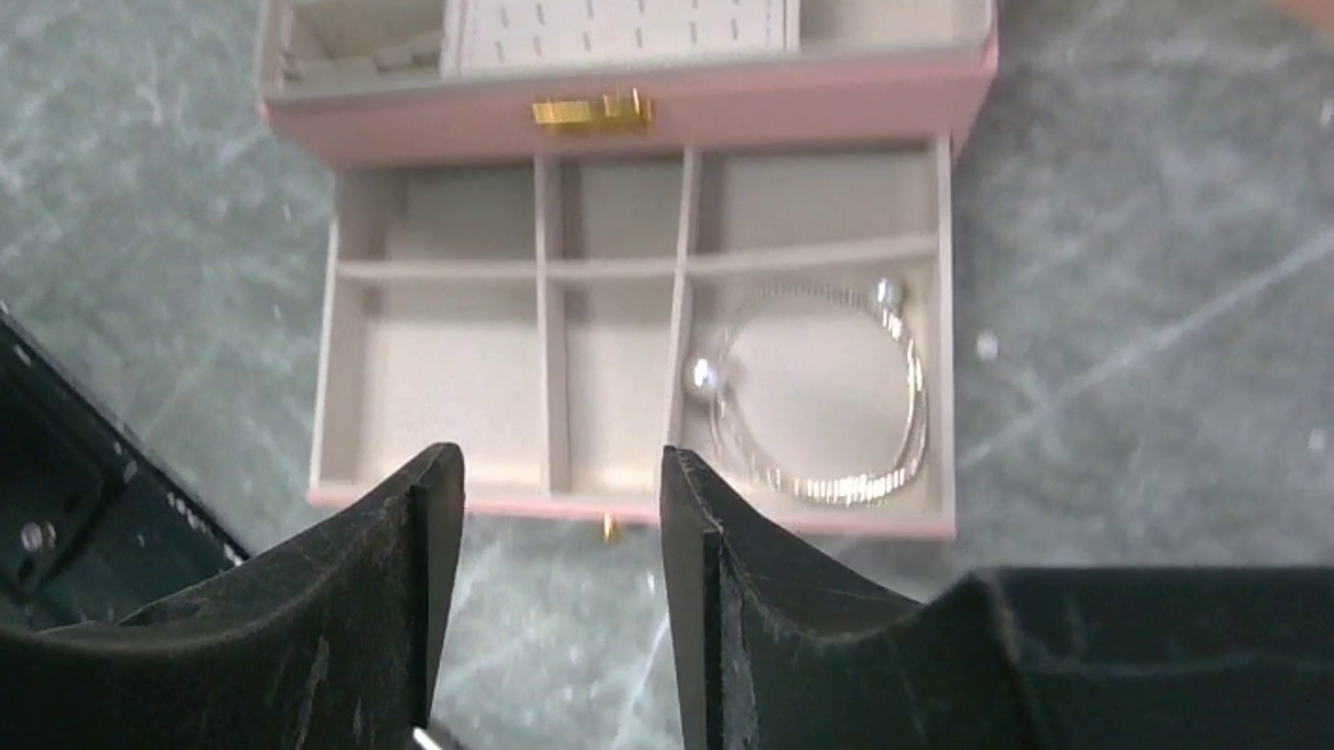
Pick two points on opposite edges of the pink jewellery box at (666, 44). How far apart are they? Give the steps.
True size ≈ 22.5 cm
Edge pixels: (262, 44), (994, 44)
Size in the image = 994 − 262 = 732 px
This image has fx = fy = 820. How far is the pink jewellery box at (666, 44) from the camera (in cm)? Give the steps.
Distance from the camera = focal length × true size / size in the image = 820 × 22.5 / 732 = 25.2 cm
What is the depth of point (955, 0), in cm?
24.9
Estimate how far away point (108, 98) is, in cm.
39.3
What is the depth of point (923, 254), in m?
0.26
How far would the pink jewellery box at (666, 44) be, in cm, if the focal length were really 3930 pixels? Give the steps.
Distance from the camera = focal length × true size / size in the image = 3930 × 22.5 / 732 = 120.8 cm
